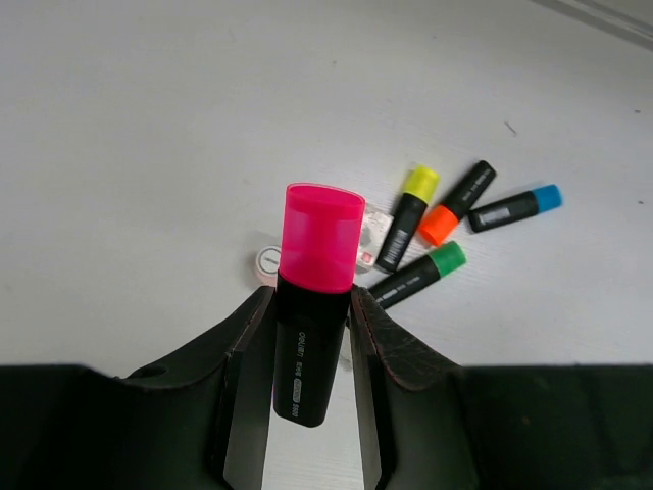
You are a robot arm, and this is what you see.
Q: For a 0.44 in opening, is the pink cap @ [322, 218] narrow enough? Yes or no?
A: no
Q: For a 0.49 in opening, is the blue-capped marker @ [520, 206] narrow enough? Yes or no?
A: no
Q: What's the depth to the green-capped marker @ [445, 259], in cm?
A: 37.2
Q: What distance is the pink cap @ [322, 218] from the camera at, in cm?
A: 12.2
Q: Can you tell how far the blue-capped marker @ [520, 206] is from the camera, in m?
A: 0.400
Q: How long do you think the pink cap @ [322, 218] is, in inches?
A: 1.4
